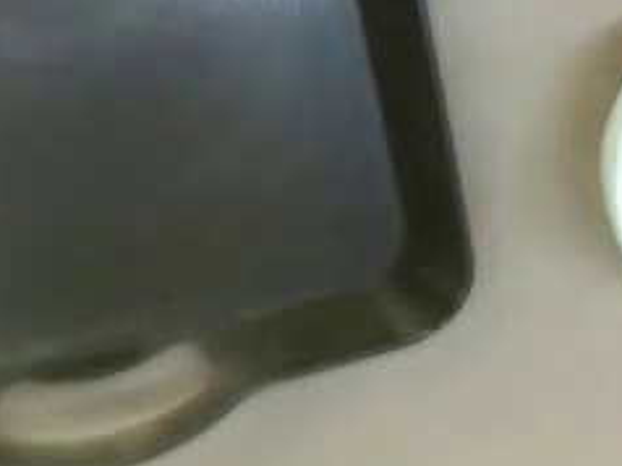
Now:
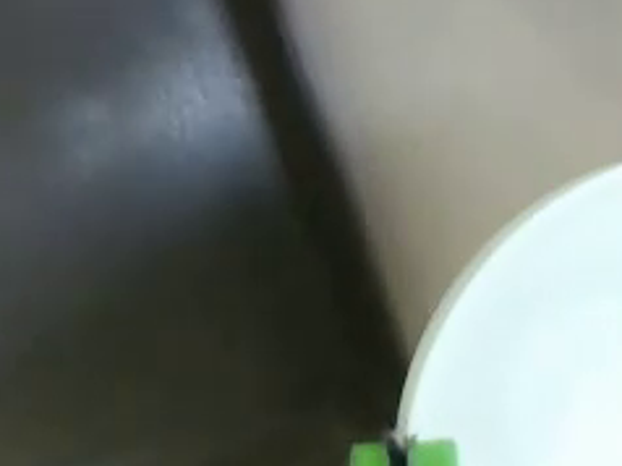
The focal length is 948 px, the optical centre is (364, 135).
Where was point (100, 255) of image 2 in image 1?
[171, 104]
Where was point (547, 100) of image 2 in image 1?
out of view
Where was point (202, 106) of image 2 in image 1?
out of view
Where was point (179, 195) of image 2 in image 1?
[258, 52]
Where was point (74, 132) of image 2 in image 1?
out of view
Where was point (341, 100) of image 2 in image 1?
out of view
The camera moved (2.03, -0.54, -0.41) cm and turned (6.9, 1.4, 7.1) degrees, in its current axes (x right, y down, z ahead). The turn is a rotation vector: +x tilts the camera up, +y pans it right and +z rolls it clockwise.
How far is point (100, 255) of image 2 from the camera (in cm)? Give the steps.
Same point in image 1: (171, 104)
Lens distortion: too large to triangulate
Depth by eye: about 32.4 cm
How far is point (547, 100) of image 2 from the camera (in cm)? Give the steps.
Same point in image 1: out of view, so can't triangulate
Depth by eye: about 36.2 cm
